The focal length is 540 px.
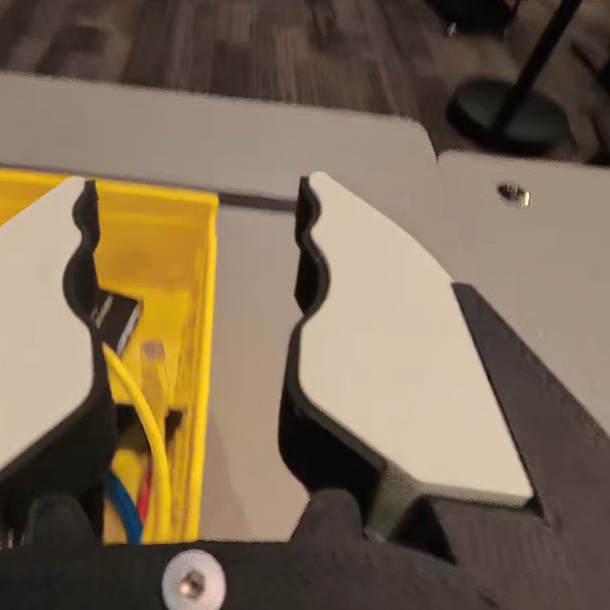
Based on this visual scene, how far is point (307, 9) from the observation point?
2.243 m

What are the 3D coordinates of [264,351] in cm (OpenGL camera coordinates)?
(-3.5, -3.1, -42.3)

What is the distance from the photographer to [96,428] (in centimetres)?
7.4

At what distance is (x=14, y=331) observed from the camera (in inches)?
3.07

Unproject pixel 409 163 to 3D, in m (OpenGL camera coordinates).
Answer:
(0.108, 0.159, -0.596)

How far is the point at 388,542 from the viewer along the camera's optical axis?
7.6cm

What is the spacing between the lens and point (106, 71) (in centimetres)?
170.2

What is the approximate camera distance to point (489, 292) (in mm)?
540

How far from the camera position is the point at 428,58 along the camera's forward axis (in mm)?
2168

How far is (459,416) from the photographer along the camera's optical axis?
0.259 feet

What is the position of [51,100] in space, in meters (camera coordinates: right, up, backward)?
(-0.280, 0.226, -0.526)

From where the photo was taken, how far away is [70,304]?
0.085 metres
